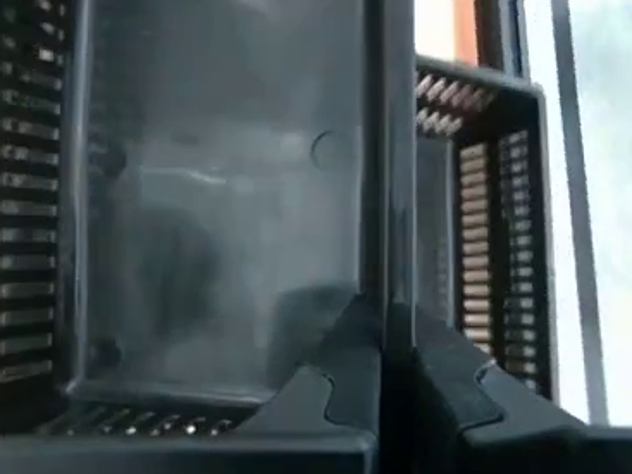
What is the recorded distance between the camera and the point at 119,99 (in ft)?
0.644

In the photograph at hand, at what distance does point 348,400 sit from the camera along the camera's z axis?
6.5 centimetres

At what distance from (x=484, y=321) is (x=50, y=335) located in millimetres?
197

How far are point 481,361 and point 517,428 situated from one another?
0.059 ft

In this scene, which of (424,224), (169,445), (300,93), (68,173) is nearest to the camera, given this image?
(169,445)

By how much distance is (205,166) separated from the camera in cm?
18.7

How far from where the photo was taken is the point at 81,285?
0.654ft

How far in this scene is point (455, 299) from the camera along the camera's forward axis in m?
0.286

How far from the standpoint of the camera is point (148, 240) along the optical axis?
0.632 ft

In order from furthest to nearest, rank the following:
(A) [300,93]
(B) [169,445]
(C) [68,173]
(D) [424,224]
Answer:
(D) [424,224] > (C) [68,173] > (A) [300,93] > (B) [169,445]

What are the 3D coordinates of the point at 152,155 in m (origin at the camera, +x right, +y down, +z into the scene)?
(-0.056, -0.028, 0.193)

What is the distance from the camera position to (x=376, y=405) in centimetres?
6.5

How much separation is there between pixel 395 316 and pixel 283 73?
11.3cm

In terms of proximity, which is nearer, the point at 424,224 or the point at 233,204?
the point at 233,204

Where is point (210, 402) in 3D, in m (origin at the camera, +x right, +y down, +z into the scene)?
(-0.034, 0.053, 0.182)

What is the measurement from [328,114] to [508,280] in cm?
14.9

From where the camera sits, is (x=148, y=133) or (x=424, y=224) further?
(x=424, y=224)

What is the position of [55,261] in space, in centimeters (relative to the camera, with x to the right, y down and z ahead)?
(-9.0, 0.8, 19.5)

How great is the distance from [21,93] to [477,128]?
209 millimetres

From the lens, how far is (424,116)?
0.897 ft

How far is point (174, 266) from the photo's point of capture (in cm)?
19.0

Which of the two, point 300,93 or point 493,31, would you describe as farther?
point 493,31

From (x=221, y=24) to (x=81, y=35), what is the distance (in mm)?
55
